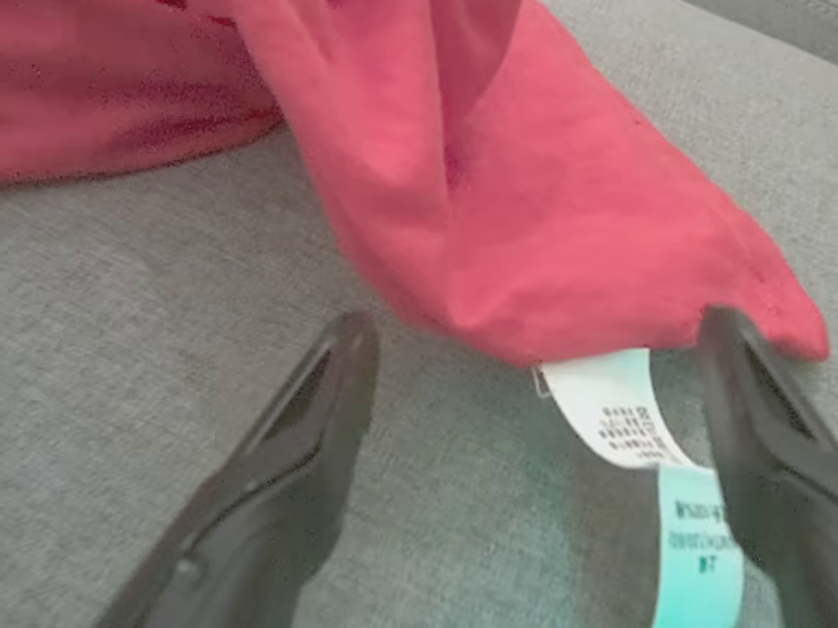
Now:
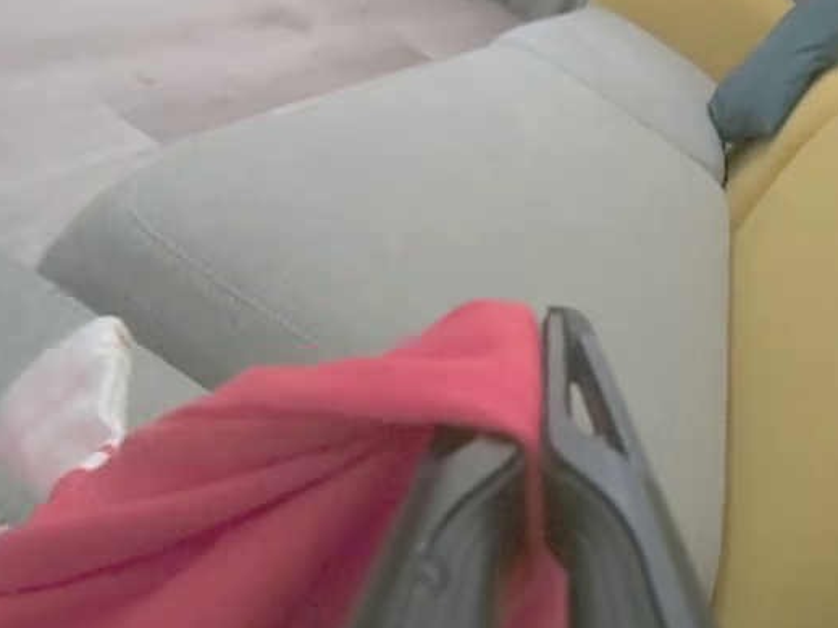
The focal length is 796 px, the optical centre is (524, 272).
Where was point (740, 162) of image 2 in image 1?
out of view
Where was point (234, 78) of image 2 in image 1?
out of view
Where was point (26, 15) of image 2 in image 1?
out of view
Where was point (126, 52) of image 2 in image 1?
out of view
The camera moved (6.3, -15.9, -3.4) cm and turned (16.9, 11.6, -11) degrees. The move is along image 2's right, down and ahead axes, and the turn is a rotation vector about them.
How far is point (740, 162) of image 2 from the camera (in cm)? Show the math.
Match in image 1: out of view, so can't triangulate
Depth ≈ 178.0 cm
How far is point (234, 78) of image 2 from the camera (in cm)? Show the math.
Match in image 1: out of view, so can't triangulate
Depth ≈ 158.6 cm
